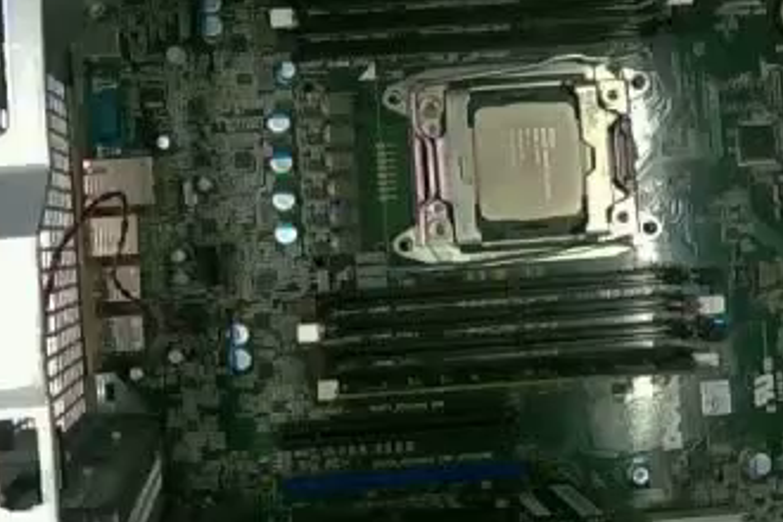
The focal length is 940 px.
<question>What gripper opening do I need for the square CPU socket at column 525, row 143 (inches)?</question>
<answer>approximately 1.6 inches</answer>
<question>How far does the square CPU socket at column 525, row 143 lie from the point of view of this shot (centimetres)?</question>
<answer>approximately 35.2 centimetres</answer>
